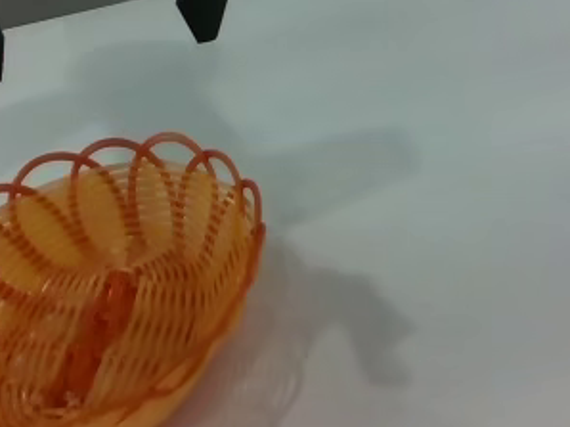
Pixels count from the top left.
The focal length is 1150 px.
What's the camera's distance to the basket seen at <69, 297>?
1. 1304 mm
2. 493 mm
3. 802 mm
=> 2
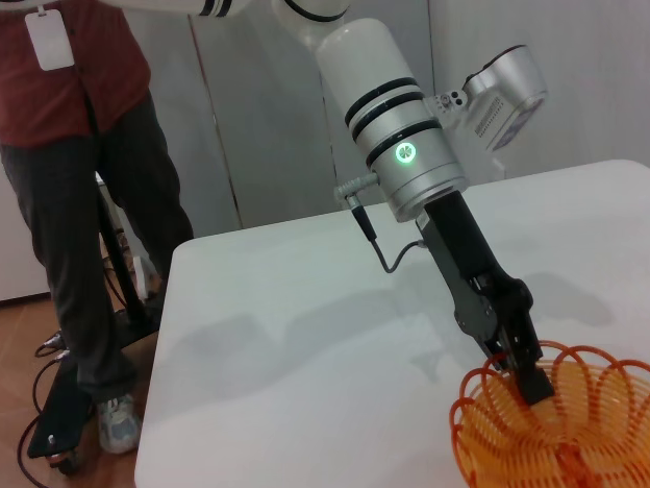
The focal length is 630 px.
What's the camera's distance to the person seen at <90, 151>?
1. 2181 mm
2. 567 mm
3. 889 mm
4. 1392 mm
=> 4
